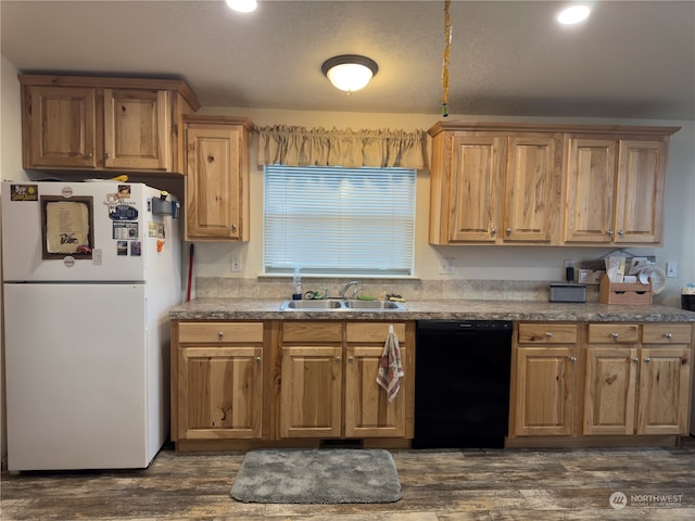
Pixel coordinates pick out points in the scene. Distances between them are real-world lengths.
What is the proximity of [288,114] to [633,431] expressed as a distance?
3289 mm

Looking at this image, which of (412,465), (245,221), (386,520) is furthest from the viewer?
(245,221)

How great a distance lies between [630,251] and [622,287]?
36 cm

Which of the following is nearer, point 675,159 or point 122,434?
point 122,434

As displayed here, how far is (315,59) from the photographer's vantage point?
2287 millimetres

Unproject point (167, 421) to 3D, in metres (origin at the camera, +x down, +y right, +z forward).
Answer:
(1.09, -1.22, 2.59)

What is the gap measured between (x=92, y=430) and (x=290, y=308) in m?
1.31

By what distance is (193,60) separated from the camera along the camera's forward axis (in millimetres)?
2303

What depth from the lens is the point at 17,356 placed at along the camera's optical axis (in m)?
2.14

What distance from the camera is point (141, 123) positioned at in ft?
8.03

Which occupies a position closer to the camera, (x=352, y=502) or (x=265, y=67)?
(x=352, y=502)

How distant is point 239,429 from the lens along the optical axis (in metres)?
2.44

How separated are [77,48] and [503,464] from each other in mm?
3557

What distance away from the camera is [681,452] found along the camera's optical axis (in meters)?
2.58

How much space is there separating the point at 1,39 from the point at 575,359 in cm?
391

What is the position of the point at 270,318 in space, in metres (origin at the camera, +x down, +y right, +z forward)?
(0.37, -0.49, 2.42)

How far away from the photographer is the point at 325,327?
244 cm

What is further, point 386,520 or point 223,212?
point 223,212

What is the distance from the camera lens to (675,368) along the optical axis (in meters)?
2.54

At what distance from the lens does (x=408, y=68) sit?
2377 mm

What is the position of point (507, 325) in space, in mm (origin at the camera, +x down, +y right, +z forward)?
(418, 1035, 2473)

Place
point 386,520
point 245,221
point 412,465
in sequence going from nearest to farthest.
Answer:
1. point 386,520
2. point 412,465
3. point 245,221

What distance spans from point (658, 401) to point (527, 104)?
2236 millimetres
